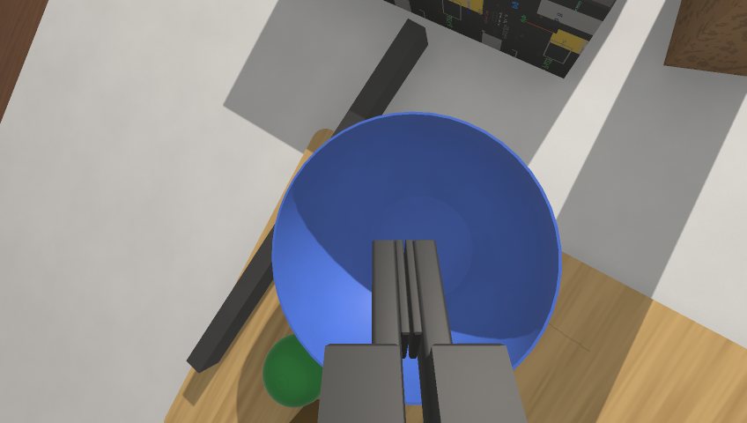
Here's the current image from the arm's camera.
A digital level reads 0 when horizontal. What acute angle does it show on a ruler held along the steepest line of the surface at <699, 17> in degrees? ~90°
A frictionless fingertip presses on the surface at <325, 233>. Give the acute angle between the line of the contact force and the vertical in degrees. ~56°
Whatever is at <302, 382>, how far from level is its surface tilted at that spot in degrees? ~34°
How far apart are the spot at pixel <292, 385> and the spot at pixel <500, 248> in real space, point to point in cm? ~14.1 cm
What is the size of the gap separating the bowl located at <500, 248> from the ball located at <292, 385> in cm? ~2.6 cm
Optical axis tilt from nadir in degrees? ~14°
